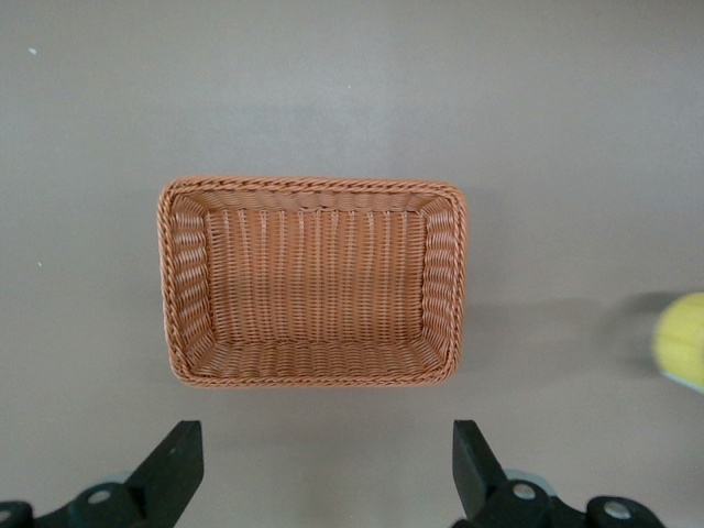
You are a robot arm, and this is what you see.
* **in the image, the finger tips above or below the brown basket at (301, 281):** Below.
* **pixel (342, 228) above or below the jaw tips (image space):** Above.
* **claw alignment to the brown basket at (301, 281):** 5.8 centimetres to the left, 1.3 centimetres up.
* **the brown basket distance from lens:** 54.2 centimetres.
